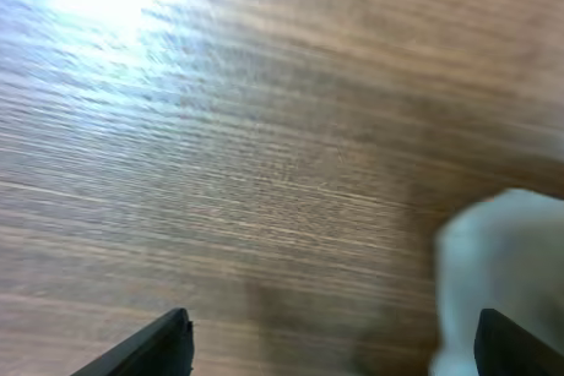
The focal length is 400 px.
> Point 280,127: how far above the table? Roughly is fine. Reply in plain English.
It's 0cm up.
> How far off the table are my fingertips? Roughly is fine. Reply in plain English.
The drop is 4cm.
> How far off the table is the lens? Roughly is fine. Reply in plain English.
The camera is at 12cm.
